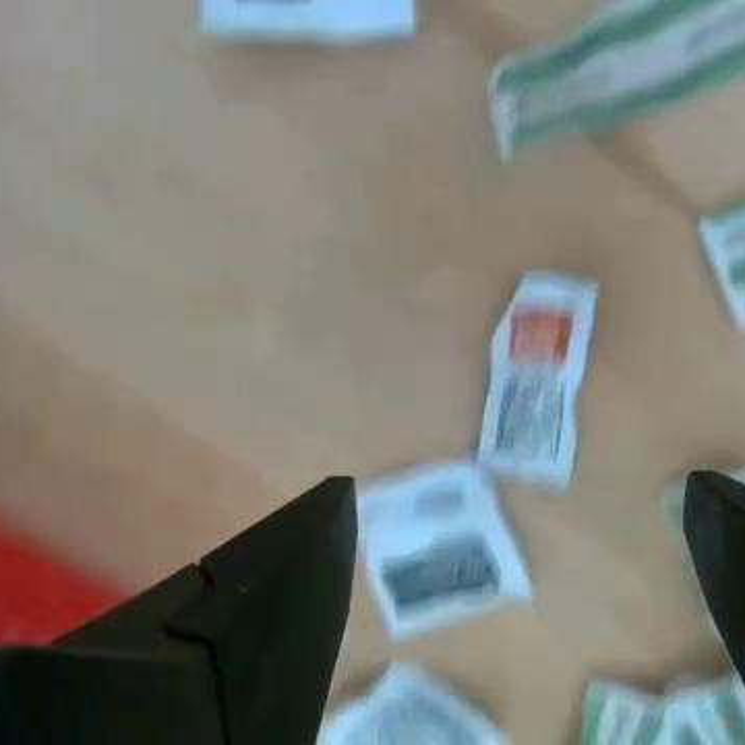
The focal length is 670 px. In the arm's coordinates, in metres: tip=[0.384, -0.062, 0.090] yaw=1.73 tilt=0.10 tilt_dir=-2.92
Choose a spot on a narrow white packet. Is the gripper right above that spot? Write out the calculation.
Narrow white packet: at (543, 332)
Spot straight below the gripper: (491, 365)
Error right in the image: about 0.015 m
Error up in the image: about 0.011 m
Image right, in the arm's axes = (cos(yaw), sin(yaw)) = (cos(1.73), sin(1.73)) = (-0.159, 0.987)
Image up, in the arm's axes = (-sin(yaw), cos(yaw)) = (-0.987, -0.159)
Move = error right * image right + error up * image up = 0.015 * (-0.159, 0.987) + 0.011 * (-0.987, -0.159) = (-0.013, 0.013) m
New position = tip + move = (0.384, -0.062) + (-0.013, 0.013) = (0.371, -0.049) m
Length of the move = sqrt((-0.013)^2 + 0.013^2) = 0.018 m
Lined up (within 0.02 m)? 0.018 < 0.02, so yes
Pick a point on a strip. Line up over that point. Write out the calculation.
Strip: at (659, 50)
Spot straight below the gripper: (491, 365)
Error right in the image: about 0.042 m
Error up in the image: about 0.085 m
Image right, in the arm's axes = (cos(yaw), sin(yaw)) = (cos(1.73), sin(1.73)) = (-0.159, 0.987)
Image up, in the arm's axes = (-sin(yaw), cos(yaw)) = (-0.987, -0.159)
Move = error right * image right + error up * image up = 0.042 * (-0.159, 0.987) + 0.085 * (-0.987, -0.159) = (-0.091, 0.028) m
New position = tip + move = (0.384, -0.062) + (-0.091, 0.028) = (0.293, -0.034) m
Length of the move = sqrt((-0.091)^2 + 0.028^2) = 0.095 m
Lined up before the move (within 0.02 m)? 0.095 >= 0.02, so no
